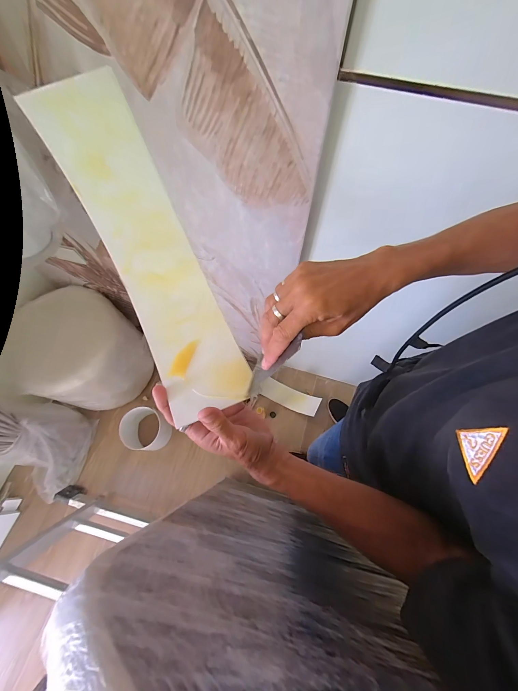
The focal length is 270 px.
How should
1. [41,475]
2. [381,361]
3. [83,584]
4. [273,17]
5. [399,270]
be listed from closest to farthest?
1. [83,584]
2. [399,270]
3. [273,17]
4. [381,361]
5. [41,475]

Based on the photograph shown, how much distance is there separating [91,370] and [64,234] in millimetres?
482

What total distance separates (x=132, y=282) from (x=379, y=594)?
1.708ft

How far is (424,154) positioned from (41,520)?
200.9 centimetres

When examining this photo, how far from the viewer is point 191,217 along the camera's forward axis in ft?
2.012

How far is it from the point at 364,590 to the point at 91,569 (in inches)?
13.13

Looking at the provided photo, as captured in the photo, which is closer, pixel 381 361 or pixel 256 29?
pixel 256 29

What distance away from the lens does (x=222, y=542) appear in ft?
1.249

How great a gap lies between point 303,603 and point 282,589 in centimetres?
3.0

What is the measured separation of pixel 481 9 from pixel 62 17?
49.7 centimetres

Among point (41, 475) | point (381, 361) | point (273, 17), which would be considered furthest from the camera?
point (41, 475)

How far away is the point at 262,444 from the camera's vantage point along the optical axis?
0.331 m

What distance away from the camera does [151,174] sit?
1.100 ft

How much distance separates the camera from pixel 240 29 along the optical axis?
12.58 inches

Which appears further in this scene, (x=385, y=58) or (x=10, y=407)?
(x=10, y=407)

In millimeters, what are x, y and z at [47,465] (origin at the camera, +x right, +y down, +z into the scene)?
(-923, 524, 1174)

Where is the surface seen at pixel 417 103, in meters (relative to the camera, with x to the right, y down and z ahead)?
(0.217, -0.331, 0.368)

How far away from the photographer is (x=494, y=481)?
0.169 m

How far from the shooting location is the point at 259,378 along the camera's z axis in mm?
299

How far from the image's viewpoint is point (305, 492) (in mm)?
331

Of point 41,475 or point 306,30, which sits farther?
point 41,475

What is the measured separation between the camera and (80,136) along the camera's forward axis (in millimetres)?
294

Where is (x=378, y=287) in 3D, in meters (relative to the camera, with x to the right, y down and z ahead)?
(0.115, -0.056, 0.261)
